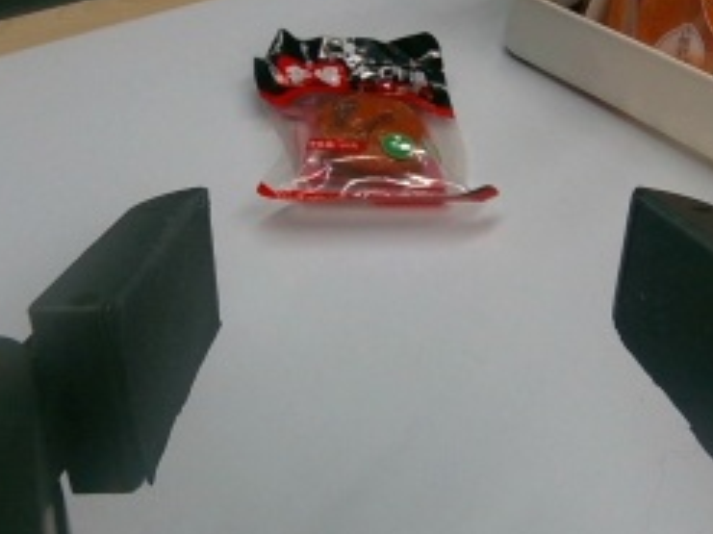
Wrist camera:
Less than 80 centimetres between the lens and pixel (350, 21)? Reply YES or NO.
YES.
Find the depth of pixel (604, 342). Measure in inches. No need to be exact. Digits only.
11
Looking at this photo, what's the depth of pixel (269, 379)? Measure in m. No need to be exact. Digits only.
0.24
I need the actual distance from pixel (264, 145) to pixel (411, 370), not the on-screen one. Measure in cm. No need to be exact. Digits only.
16
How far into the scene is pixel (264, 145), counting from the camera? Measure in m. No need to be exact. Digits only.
0.34
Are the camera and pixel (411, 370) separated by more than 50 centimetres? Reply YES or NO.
NO.
